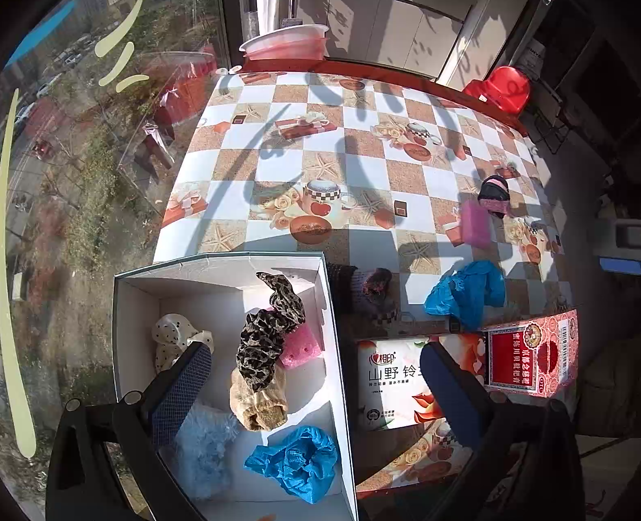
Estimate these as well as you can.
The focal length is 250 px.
[request] Report the depth value at pixel (483, 297).
[reply] 26.5 cm.
[request] distance camera pixel (264, 478)
[reply] 20.7 cm.
[request] Please give distance of pixel (427, 72) from pixel (461, 297).
[reply] 188.0 cm.
[request] Depth ordering question: pixel (249, 449) in front of pixel (461, 297) relative to the camera?
[reply] Yep.
